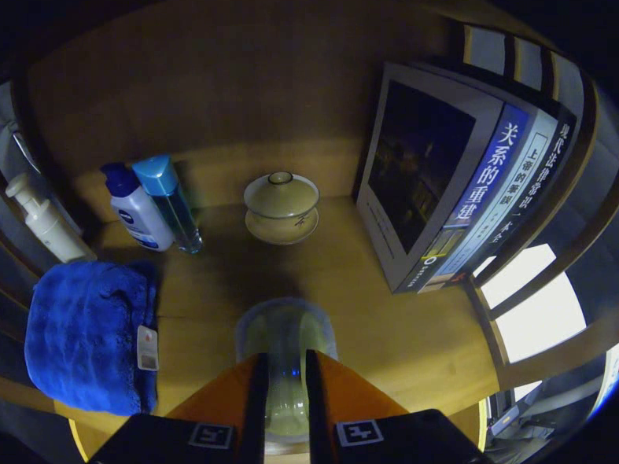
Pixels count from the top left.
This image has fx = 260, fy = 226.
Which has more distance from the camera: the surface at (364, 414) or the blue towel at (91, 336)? The blue towel at (91, 336), by depth.
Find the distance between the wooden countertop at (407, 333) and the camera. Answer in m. The wooden countertop at (407, 333) sits about 0.245 m away.
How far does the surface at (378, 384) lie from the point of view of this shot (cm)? Close to 20.4 cm.
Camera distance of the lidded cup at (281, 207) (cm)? Roughly 27.7 cm.
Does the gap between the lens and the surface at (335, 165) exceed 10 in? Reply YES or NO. YES
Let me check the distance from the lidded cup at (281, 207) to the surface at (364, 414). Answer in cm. Looks like 23.9 cm.
